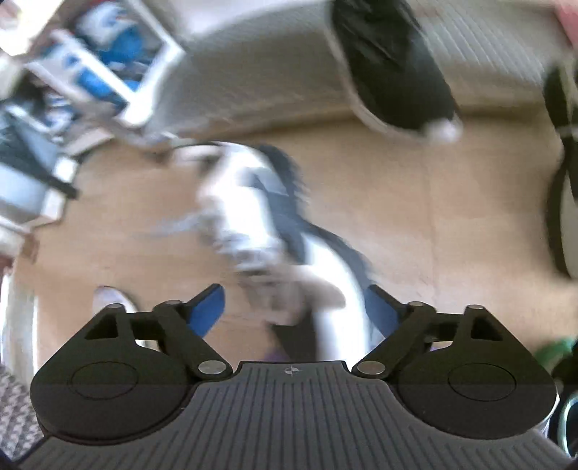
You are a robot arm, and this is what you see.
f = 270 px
**Along the viewing direction, how far away is the spot at pixel x=421, y=40?
A: 10.1 cm B: 5.0 cm C: 20.4 cm D: 41.2 cm**
C

**Estimate, in the real 3D scene, the distance from the spot at pixel x=456, y=167 to the spot at pixel x=129, y=177.
A: 53.2 cm B: 29.7 cm**
A

**How far do you reckon the spot at pixel x=404, y=434 is from the spot at pixel x=169, y=137?
A: 91.7 cm B: 42.1 cm**
B

**From where the camera sits, does the spot at pixel x=456, y=167 lie nearer than the spot at pixel x=169, y=137?
A: Yes B: No**
A

**please estimate depth for the spot at pixel x=376, y=53
A: 15.9 cm B: 22.7 cm**
B

**How far away does the spot at pixel x=129, y=177 sit from the point where this was shot?
A: 207.8 cm B: 451.7 cm C: 95.6 cm D: 44.0 cm**
D

**From the camera, how far is the spot at pixel x=404, y=434?
A: 2.0 cm B: 3.8 cm**
B

